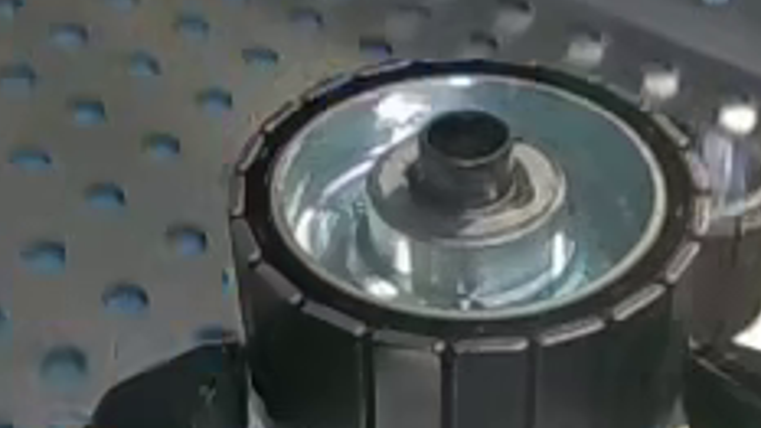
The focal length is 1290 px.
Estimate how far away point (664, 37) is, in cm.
22.9
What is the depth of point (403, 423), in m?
0.10
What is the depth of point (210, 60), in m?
0.21
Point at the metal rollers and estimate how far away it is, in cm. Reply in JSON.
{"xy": [465, 285], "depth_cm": 9.8}
